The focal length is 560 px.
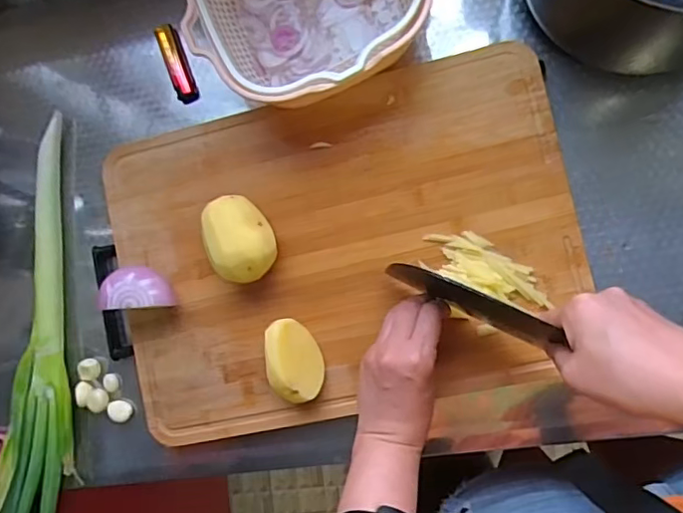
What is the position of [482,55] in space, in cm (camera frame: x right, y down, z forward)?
(13.4, -19.2, 53.3)

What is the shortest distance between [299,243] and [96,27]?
0.646 meters

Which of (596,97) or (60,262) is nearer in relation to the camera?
(596,97)

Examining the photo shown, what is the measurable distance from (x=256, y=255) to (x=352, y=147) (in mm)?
143

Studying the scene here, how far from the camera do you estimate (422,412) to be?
0.452 meters

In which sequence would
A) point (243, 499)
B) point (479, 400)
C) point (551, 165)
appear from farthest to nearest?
point (243, 499) → point (479, 400) → point (551, 165)

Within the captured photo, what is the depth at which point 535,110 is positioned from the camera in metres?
0.518

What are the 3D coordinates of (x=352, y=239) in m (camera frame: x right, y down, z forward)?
(0.011, -0.016, 0.542)

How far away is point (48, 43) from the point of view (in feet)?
2.871

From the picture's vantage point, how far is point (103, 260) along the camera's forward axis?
0.585 metres

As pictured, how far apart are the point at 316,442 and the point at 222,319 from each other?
157mm

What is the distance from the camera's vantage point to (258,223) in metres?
0.519

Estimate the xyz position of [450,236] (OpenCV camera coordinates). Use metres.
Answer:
(0.102, -0.019, 0.523)

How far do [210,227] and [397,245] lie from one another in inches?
6.93

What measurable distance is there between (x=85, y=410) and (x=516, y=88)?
54.6cm

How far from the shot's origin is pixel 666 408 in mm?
320

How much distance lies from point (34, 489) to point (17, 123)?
1.798ft

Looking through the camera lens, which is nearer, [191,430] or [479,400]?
[191,430]

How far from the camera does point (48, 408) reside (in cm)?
57.9

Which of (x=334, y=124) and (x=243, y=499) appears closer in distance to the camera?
(x=334, y=124)

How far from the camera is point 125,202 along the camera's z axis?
575mm

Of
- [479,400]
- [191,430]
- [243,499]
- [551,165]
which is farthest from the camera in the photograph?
[243,499]

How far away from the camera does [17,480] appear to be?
0.581m
